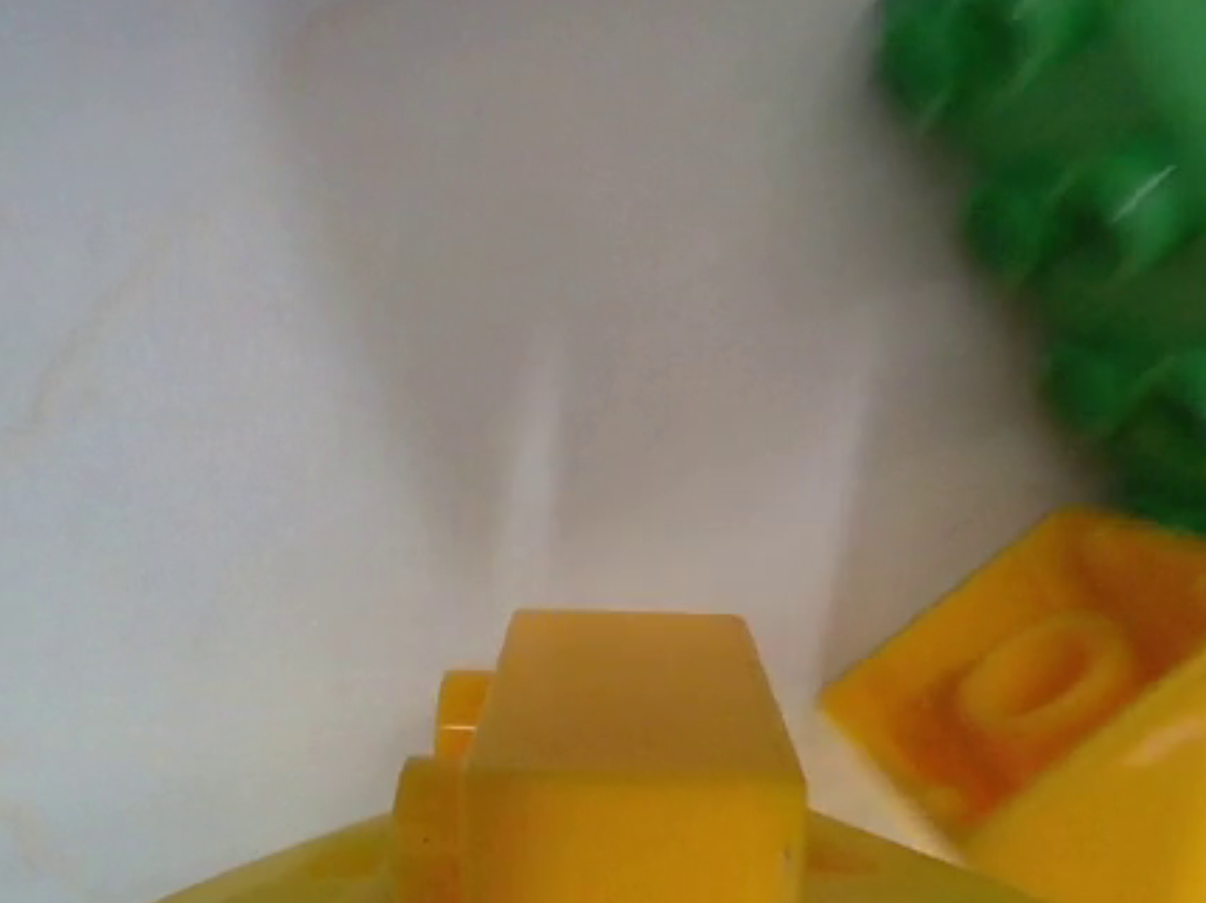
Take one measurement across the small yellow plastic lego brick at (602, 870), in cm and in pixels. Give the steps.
Actual size ≈ 1.9 cm
Edge pixels: (464, 870), (800, 870)
Size in the image = 800 − 464 = 336 px
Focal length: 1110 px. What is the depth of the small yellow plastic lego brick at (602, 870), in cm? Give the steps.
Distance from the camera = focal length × actual size ÷ size in the image = 1110 × 1.9 ÷ 336 = 6.3 cm
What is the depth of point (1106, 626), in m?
0.091
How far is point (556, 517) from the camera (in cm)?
10.1
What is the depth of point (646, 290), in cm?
10.0
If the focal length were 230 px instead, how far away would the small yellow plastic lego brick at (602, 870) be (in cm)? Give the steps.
Distance from the camera = focal length × actual size ÷ size in the image = 230 × 1.9 ÷ 336 = 1.3 cm
